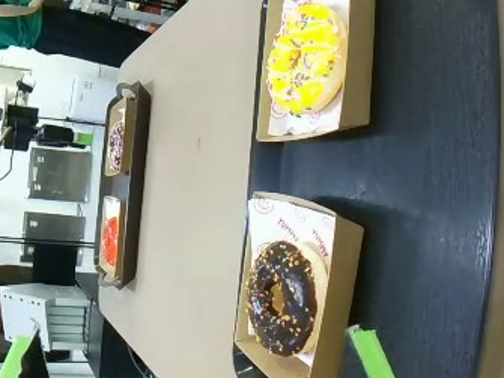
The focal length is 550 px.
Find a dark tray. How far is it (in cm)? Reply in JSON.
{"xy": [412, 176], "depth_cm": 34.0}
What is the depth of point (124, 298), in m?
1.040
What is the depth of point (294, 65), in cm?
43.5
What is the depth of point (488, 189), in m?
0.278
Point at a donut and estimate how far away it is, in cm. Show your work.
Location: (289, 274)
Endpoints: (274, 353), (294, 246)
Span in pixels = sqrt((294 - 274)^2 + (353 - 246)^2) = 109 px
Real span ≈ 9.0 cm
Depth = focal length * real span / span in pixels = 550 * 9.0 / 109 = 45.4 cm
